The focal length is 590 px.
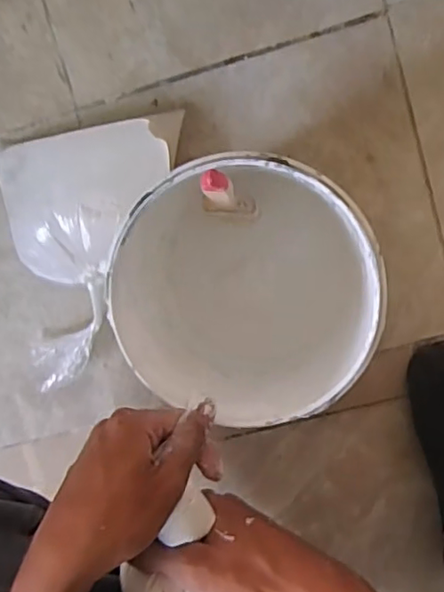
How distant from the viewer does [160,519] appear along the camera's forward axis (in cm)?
33.4

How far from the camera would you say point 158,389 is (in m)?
0.392

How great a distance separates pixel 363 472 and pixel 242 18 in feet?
1.455

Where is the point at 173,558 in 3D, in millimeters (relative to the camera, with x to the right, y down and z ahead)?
(-28, 156, 351)

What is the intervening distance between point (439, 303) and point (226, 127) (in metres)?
0.257

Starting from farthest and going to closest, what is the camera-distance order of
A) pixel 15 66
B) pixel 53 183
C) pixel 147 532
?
pixel 15 66, pixel 53 183, pixel 147 532

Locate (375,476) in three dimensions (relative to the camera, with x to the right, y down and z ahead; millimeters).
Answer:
(152, 177, 573)

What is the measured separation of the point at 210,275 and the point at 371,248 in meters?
0.213

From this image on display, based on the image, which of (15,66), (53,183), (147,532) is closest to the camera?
(147,532)

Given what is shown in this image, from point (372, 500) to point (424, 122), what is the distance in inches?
14.38

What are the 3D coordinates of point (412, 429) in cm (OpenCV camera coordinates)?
(18.2, 12.8, 55.4)

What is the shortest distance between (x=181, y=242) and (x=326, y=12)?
0.794 feet

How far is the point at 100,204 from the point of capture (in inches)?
18.20

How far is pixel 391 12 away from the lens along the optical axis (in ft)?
1.677

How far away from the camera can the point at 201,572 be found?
0.342 m

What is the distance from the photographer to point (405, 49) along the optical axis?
513 mm

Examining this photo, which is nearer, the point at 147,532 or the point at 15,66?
the point at 147,532

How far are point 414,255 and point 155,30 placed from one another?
0.315m

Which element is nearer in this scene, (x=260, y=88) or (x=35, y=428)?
(x=260, y=88)

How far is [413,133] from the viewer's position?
1.713ft

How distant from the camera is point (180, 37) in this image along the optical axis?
0.538 metres

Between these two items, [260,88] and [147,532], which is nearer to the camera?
[147,532]

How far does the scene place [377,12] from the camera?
20.15 inches
